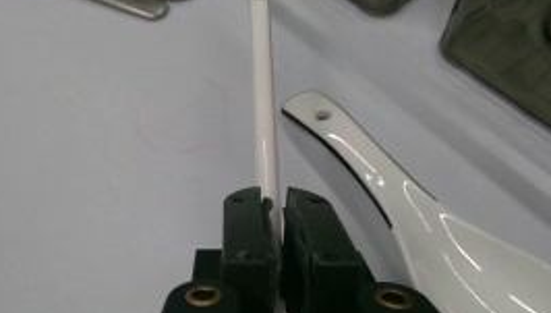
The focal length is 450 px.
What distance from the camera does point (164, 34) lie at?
213mm

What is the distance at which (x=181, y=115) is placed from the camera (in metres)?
0.187

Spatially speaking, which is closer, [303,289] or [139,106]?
[303,289]

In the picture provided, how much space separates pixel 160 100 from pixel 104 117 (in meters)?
0.025

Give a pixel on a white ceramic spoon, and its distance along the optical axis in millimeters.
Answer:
(454, 253), 136 millimeters

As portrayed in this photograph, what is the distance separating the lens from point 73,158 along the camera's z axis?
0.178m

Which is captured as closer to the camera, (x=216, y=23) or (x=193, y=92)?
(x=193, y=92)

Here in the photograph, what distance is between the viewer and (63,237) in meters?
0.160

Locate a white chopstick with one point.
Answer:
(262, 67)

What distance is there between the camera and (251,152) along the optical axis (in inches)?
6.96

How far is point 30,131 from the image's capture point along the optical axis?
7.32 inches

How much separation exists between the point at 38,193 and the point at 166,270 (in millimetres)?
64

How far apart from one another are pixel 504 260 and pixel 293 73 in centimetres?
10.8

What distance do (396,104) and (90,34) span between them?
0.146 m

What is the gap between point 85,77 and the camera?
0.201 metres

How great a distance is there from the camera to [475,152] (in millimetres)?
174

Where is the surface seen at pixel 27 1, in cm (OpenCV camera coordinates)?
(-13.1, -8.2, 23.1)

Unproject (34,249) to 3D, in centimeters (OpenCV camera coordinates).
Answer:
(-9.0, 3.5, 15.7)

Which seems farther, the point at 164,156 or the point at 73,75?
the point at 73,75
